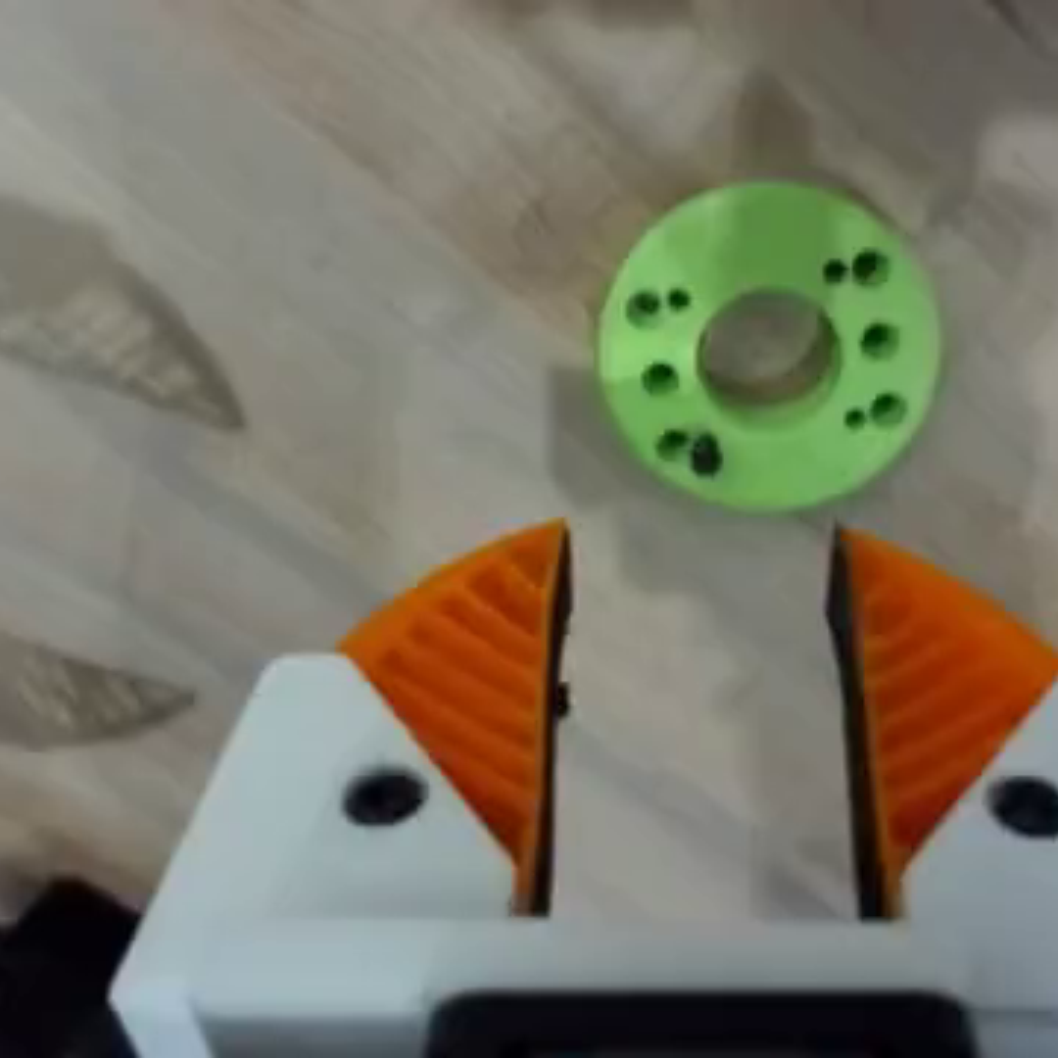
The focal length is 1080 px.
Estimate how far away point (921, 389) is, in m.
0.280
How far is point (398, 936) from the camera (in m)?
0.113
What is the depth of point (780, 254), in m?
0.265
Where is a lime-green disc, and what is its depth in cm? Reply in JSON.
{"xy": [756, 236], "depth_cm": 26.4}
